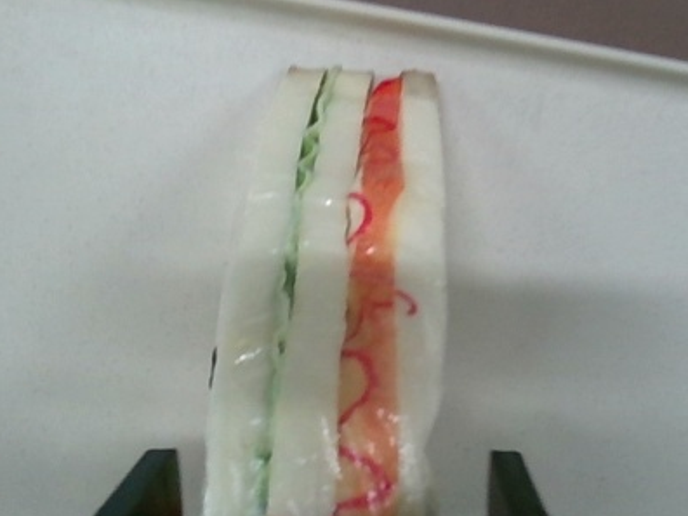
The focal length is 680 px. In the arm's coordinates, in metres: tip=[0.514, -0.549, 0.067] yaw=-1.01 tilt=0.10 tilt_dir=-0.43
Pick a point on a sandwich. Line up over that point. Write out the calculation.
Sandwich: pixel (334, 407)
Where the gripper would land: (338, 473)
Error right in the image ≈ 0.000 m
Error up in the image ≈ 0.024 m
Image right, in the arm's axes = (cos(yaw), sin(yaw)) = (cos(-1.01), sin(-1.01)) = (0.532, -0.847)
Image up, in the arm's axes = (-sin(yaw), cos(yaw)) = (0.847, 0.532)
Move = error right · image right + error up · image up = 0.000 · (0.532, -0.847) + 0.024 · (0.847, 0.532) = (0.020, 0.013) m
Goal = tip + move = (0.514, -0.549) + (0.020, 0.013) = (0.534, -0.536) m
Distance to move = √(0.020² + 0.013²) = 0.024 m
Already lined up (within 0.02 m)? 0.024 ≥ 0.02, so no
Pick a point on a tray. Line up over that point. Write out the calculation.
Tray: pixel (4, 179)
Where the gripper would land: (338, 473)
Error right in the image ≈ -0.100 m
Error up in the image ≈ 0.071 m
Image right, in the arm's axes = (cos(yaw), sin(yaw)) = (cos(-1.01), sin(-1.01)) = (0.532, -0.847)
Image up, in the arm's axes = (-sin(yaw), cos(yaw)) = (0.847, 0.532)
Move = error right · image right + error up · image up = -0.100 · (0.532, -0.847) + 0.071 · (0.847, 0.532) = (0.007, 0.122) m
Goal = tip + move = (0.514, -0.549) + (0.007, 0.122) = (0.521, -0.427) m
Distance to move = √(0.007² + 0.122²) = 0.122 m
Already lined up (within 0.02 m)? 0.122 ≥ 0.02, so no
